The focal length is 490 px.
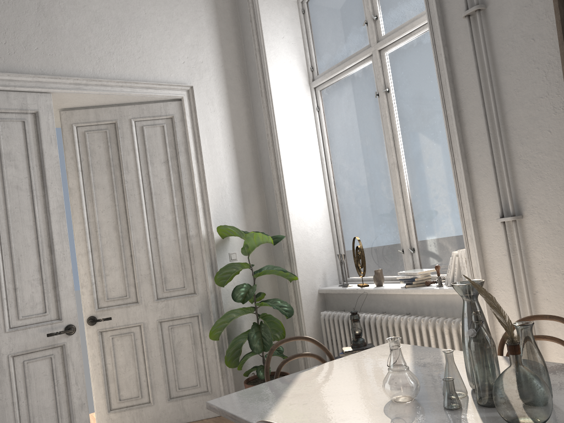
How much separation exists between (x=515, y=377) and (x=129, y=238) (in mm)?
3484

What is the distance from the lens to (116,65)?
410 centimetres

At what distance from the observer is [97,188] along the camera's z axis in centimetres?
422

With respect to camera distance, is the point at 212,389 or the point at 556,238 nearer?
the point at 556,238

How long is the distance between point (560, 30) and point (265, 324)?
282 centimetres

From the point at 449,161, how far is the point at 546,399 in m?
2.42

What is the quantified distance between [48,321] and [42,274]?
0.35 m

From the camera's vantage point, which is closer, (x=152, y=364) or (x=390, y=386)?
(x=390, y=386)

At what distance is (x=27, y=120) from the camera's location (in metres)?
3.71

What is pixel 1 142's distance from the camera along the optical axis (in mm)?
3589

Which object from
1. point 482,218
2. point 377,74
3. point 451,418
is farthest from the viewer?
point 377,74

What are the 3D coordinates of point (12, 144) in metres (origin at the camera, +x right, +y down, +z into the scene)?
(-2.00, -0.53, 3.64)

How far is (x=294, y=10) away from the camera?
4.75m

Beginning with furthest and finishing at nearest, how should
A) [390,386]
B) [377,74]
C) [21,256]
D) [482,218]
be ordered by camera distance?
[377,74], [21,256], [482,218], [390,386]

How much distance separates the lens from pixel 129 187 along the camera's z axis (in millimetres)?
4251

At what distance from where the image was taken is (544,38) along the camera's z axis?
95.1 inches

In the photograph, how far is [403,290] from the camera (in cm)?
361

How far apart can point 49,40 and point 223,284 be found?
94.5 inches

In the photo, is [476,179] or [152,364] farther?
[152,364]

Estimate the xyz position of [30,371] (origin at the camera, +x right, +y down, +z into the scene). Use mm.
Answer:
(-1808, 1120, 3511)

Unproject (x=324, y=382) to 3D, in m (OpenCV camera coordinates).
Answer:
(0.18, 0.72, 2.10)

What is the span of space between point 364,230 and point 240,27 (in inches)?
92.3

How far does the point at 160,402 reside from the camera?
163 inches
